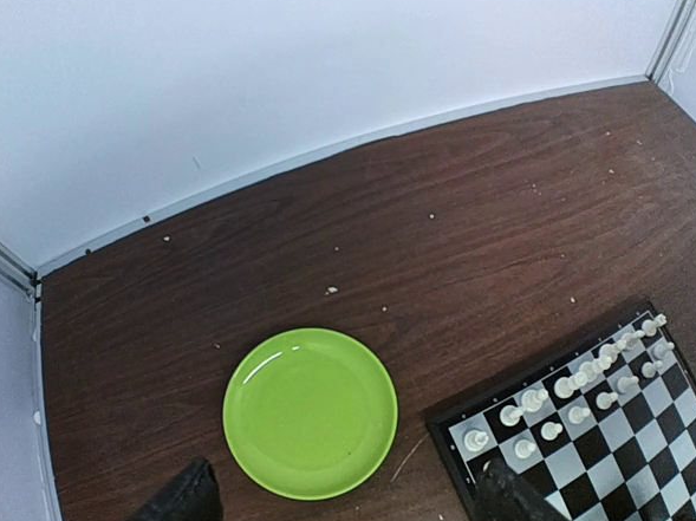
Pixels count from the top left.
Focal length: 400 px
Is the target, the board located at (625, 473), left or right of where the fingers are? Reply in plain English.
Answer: Confirmed: right.
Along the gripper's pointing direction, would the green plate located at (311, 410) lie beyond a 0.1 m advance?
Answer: Yep.
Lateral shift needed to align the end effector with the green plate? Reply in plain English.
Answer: Estimate: 0.031 m left.
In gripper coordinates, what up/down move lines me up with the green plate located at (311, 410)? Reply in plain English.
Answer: It's 0.157 m down.
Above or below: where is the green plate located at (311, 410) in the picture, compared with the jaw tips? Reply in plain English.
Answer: In the picture, the green plate located at (311, 410) is above the jaw tips.
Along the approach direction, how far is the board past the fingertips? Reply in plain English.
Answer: That'd be 0.110 m.
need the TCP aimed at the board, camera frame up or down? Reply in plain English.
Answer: Down from the camera's view.
